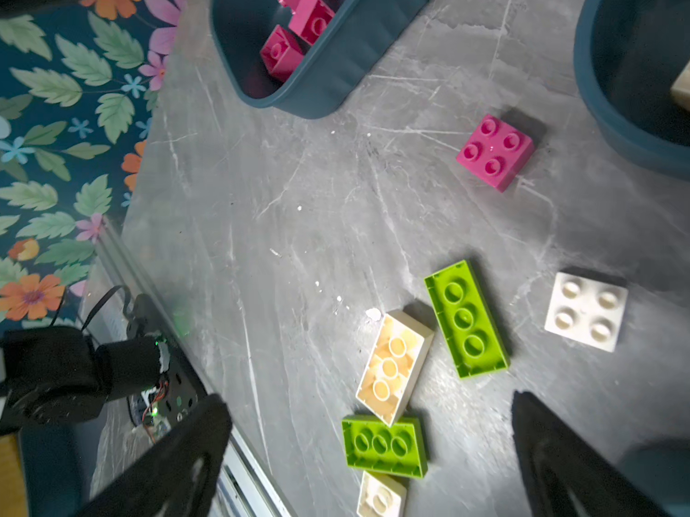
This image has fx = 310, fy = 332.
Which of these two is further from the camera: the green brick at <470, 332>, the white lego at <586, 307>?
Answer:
The green brick
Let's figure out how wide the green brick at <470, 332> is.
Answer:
3 cm
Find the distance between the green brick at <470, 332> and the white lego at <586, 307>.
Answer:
6 cm
